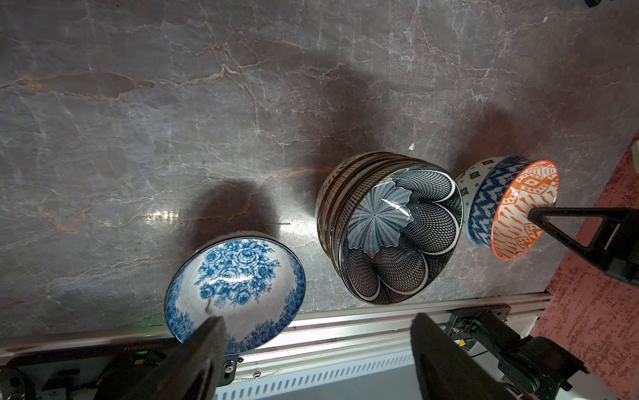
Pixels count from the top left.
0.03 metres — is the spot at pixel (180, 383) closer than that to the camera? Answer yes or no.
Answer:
no
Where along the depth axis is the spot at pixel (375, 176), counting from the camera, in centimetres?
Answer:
16 centimetres
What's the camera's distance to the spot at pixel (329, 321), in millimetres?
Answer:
328 millimetres
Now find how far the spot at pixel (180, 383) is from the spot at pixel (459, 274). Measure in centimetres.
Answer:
47 centimetres
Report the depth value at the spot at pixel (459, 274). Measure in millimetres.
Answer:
418 millimetres
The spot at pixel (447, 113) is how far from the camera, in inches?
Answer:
11 inches
